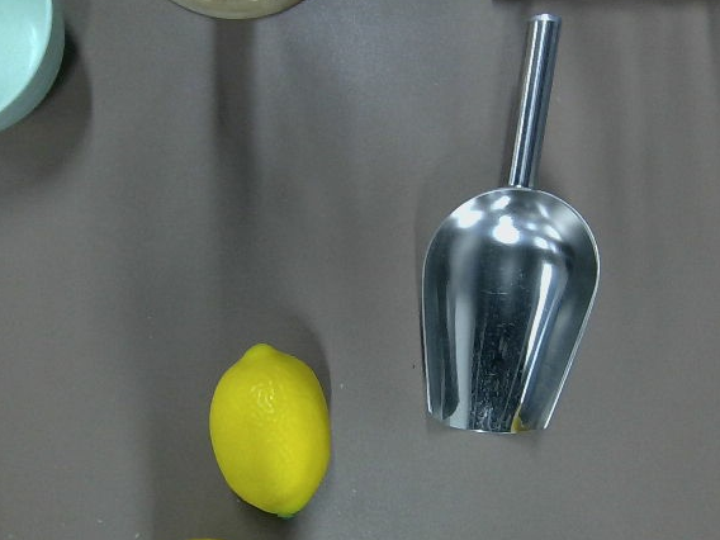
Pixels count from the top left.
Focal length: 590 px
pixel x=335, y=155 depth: 36.5 centimetres.
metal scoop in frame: Yes.
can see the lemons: Yes.
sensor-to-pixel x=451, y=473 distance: 35.7 centimetres.
